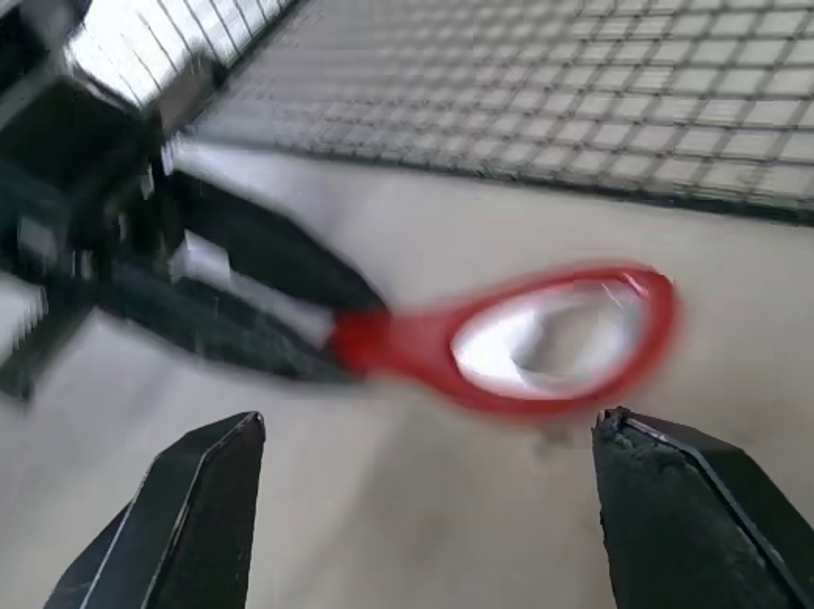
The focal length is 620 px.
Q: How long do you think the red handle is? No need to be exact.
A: approximately 63 millimetres
